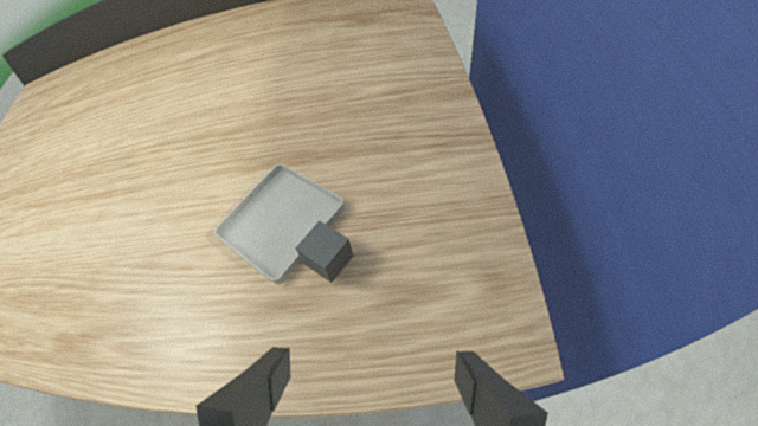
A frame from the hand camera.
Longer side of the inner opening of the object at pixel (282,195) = 14.6 centimeters
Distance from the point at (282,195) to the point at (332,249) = 15.4 centimeters
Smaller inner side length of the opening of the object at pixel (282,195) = 13.1 centimeters
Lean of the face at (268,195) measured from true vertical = 90°
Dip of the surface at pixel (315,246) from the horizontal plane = 0°
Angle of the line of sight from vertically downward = 33°
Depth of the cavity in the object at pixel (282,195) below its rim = 1.4 centimeters
